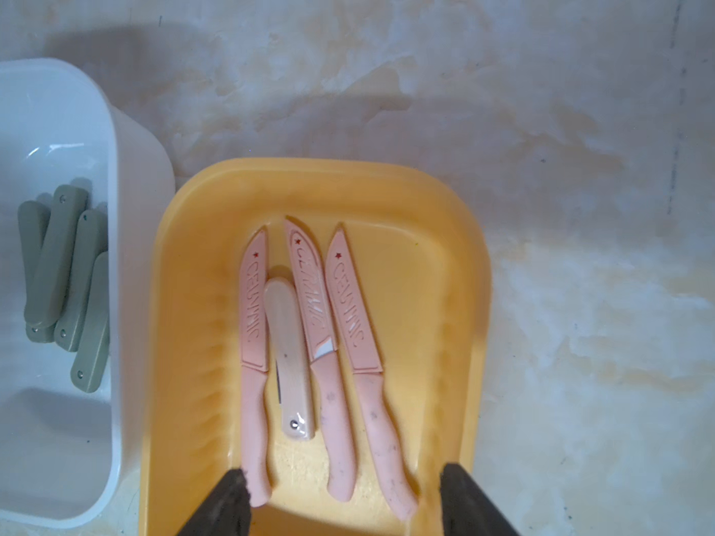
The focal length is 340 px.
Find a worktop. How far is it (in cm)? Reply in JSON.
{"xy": [641, 316], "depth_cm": 19.1}
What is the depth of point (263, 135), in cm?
22.9
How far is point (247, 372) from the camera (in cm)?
23.5
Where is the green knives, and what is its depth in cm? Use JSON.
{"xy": [57, 265], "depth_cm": 24.5}
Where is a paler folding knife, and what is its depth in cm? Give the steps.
Location: (289, 350)
Edge pixels: (278, 277), (299, 440)
Apparent size = sqrt((299 - 278)^2 + (440 - 277)^2) = 164 px
Actual size: about 10.3 cm
Depth = focal length * actual size / apparent size = 340 * 10.3 / 164 = 21.4 cm
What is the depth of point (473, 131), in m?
0.204
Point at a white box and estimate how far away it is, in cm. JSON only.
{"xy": [6, 449], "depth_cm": 24.5}
